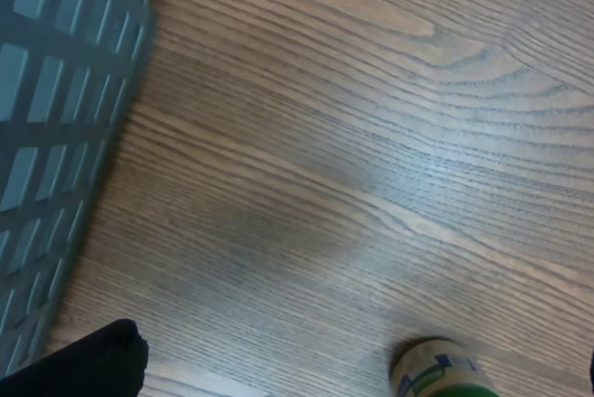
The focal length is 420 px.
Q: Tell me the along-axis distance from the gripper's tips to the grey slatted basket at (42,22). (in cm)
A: 8.7 cm
